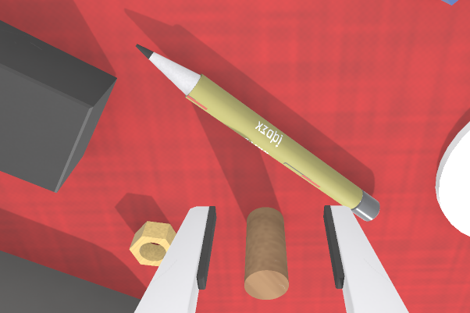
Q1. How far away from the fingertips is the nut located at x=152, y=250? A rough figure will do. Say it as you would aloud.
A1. nine centimetres

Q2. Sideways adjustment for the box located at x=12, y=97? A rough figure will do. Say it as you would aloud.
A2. left eight centimetres

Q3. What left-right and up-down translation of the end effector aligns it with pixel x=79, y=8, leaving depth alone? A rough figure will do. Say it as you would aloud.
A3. left seven centimetres, up six centimetres

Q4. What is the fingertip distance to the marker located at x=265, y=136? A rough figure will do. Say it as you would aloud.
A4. three centimetres

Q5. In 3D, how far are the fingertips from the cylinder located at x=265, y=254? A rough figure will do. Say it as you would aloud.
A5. three centimetres

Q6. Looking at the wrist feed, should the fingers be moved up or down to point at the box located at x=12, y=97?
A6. up

